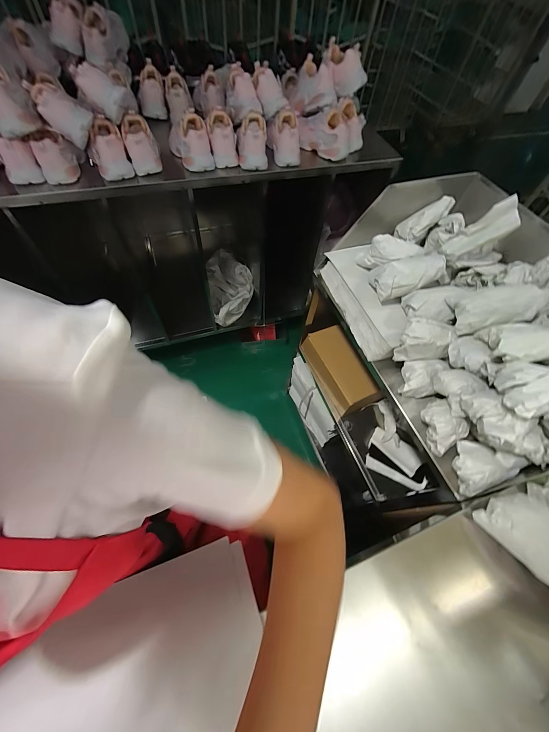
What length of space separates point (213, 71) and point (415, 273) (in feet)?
3.00

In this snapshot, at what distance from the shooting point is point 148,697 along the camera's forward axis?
0.28 meters

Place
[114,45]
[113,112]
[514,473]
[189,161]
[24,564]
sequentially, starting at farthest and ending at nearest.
[114,45] > [189,161] > [113,112] > [514,473] > [24,564]

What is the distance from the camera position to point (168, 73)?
88.0 centimetres

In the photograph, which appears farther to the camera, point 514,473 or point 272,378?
point 272,378

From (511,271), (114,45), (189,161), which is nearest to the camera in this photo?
(511,271)

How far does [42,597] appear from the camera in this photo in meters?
0.20

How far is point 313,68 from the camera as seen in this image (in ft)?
2.71

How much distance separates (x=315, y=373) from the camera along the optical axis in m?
0.99

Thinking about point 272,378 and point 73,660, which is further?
point 272,378

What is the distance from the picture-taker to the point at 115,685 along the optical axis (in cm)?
28.2

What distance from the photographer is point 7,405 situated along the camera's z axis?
0.11 m

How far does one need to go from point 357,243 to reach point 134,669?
0.85 metres

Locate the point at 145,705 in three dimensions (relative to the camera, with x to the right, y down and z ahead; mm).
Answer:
(-127, 333, 277)

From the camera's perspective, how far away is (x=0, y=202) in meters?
0.68

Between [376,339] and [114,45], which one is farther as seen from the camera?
[114,45]

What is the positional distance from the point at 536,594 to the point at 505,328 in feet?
1.31

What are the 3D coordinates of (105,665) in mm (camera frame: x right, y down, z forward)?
(-174, 309, 290)

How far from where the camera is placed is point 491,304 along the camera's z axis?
511 millimetres

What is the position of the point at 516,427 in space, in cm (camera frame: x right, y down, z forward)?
(36.6, 9.3, 42.6)

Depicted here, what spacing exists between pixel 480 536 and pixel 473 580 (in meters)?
0.07

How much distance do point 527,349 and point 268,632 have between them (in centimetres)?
52.1

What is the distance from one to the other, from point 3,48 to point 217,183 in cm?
65.6
